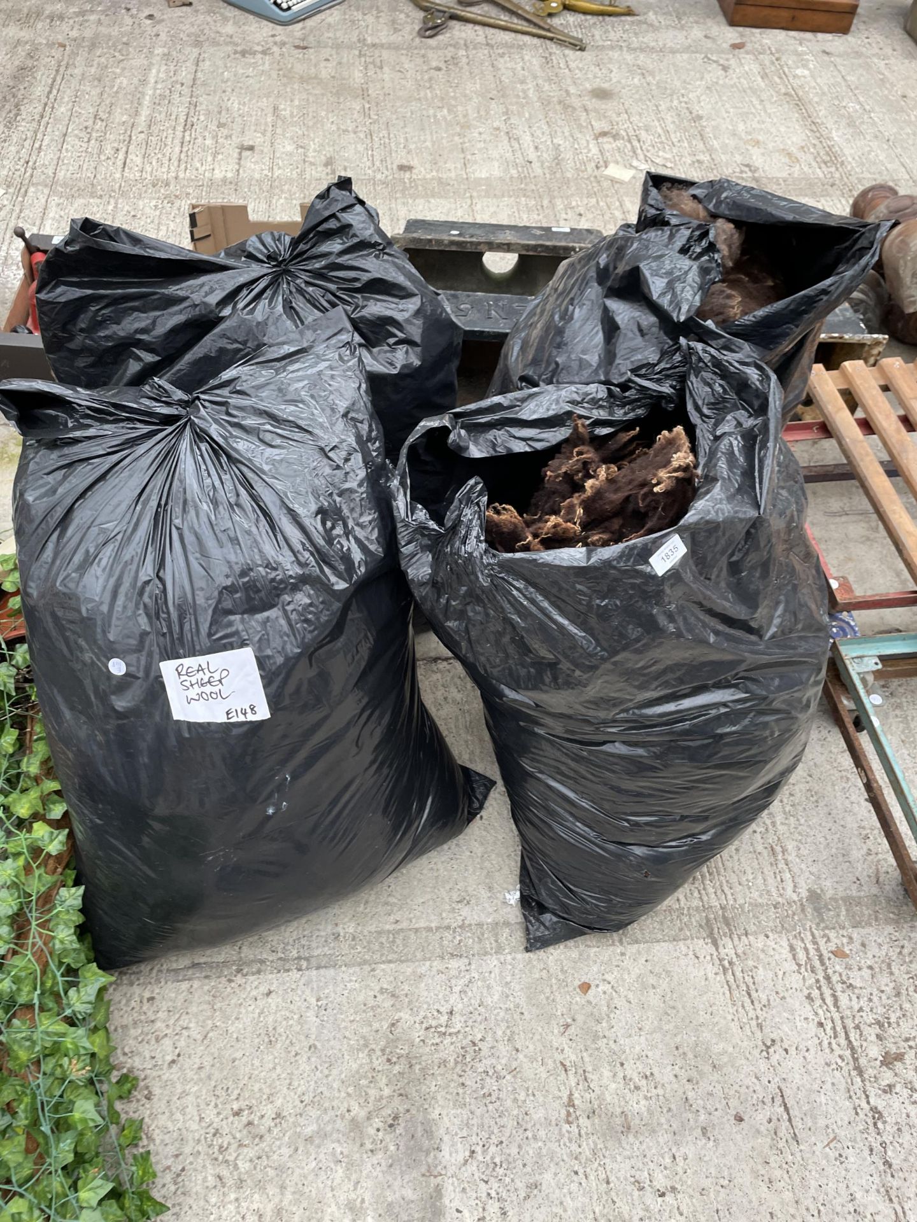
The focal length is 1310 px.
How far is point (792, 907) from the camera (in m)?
1.93
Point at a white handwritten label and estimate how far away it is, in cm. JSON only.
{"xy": [215, 688], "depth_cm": 150.6}
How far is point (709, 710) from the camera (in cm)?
154.7
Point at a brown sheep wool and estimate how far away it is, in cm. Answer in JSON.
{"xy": [602, 494], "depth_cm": 149.2}
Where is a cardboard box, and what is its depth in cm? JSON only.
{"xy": [231, 226], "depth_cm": 246.3}
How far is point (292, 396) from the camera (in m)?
1.60
